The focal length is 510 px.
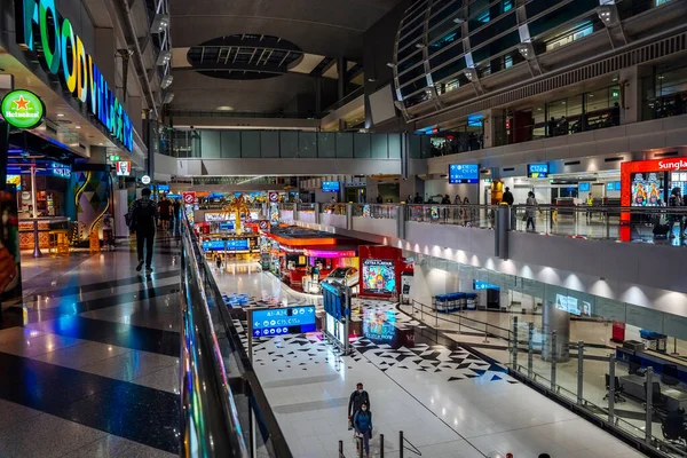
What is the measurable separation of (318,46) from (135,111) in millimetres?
23940

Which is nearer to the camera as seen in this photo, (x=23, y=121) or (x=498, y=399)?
(x=23, y=121)

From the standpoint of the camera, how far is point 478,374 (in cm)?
1559

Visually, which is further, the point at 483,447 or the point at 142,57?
the point at 142,57

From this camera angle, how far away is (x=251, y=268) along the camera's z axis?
37.9 meters

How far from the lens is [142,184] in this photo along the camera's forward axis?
27297 millimetres

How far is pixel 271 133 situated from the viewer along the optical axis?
1334 inches

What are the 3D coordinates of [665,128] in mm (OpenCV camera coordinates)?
(10721, -3333, 17125)

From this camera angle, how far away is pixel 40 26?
19.3 feet

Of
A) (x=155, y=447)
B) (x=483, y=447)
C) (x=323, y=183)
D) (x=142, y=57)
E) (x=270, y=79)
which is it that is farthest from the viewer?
(x=270, y=79)

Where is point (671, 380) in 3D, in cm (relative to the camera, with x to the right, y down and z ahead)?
(724, 335, 1136)

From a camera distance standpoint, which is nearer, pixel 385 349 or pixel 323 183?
pixel 385 349

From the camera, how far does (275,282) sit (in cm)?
3169

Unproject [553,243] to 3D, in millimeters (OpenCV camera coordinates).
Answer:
(5057, 344, 12391)

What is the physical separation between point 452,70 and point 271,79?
3333 cm

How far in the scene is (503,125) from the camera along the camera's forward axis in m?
28.4

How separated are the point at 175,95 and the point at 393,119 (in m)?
35.6

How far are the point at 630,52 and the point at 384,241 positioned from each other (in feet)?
40.4

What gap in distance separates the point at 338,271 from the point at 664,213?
18804mm

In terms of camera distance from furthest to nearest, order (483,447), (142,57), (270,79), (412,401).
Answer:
(270,79)
(142,57)
(412,401)
(483,447)

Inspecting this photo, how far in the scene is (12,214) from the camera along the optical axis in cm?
553

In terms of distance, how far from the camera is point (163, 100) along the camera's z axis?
41.8 m

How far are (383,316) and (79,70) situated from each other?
17.5 metres
